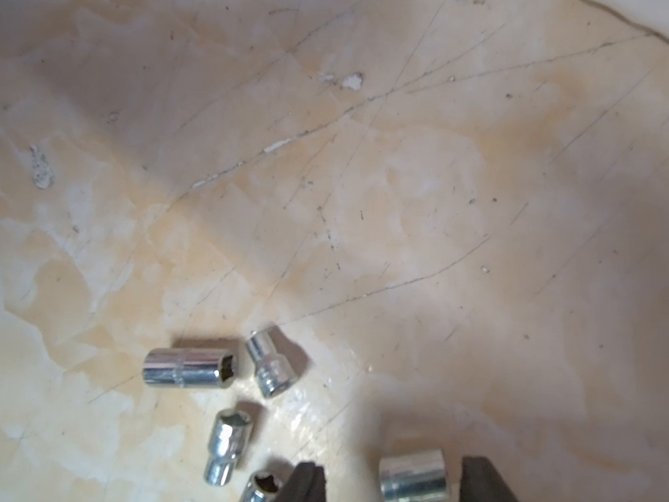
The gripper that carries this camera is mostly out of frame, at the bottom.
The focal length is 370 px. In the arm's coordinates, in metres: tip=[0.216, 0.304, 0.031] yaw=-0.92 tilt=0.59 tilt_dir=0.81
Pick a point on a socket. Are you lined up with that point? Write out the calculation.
Socket: at (414, 477)
Where the gripper would land: (393, 469)
Gap right in the image ≈ 0.005 m
Gap up in the image ≈ -0.001 m
Image right, in the arm's axes = (cos(yaw), sin(yaw)) = (cos(-0.92), sin(-0.92)) = (0.606, -0.796)
Image up, in the arm's axes = (-sin(yaw), cos(yaw)) = (0.796, 0.606)
Move = gap right · image right + gap up · image up = 0.005 · (0.606, -0.796) + (-0.001) · (0.796, 0.606) = (0.002, -0.005) m
Goal = tip + move = (0.216, 0.304) + (0.002, -0.005) = (0.218, 0.299) m
Distance to move = √(0.002² + (-0.005)²) = 0.005 m
Lined up (within 0.02 m)? 0.005 < 0.02, so yes
